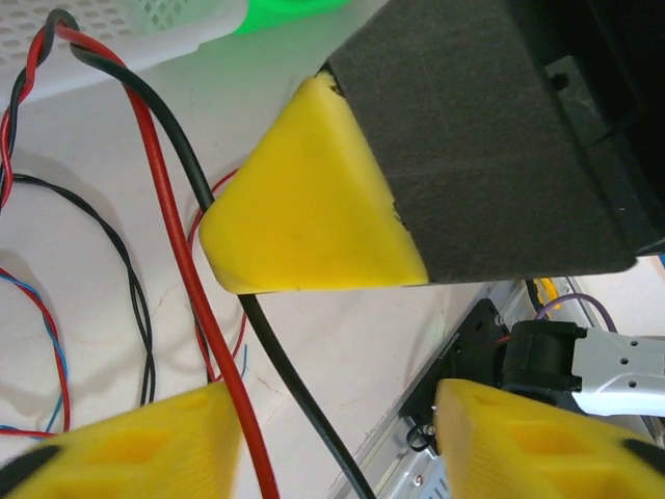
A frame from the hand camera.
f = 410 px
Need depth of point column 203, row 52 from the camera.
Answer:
approximately 14.8 in
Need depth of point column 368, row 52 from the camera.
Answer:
approximately 2.4 in
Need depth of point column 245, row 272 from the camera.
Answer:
approximately 2.8 in
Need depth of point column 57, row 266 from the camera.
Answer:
approximately 11.2 in
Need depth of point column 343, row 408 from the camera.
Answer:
approximately 15.4 in
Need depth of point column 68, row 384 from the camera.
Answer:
approximately 10.8 in
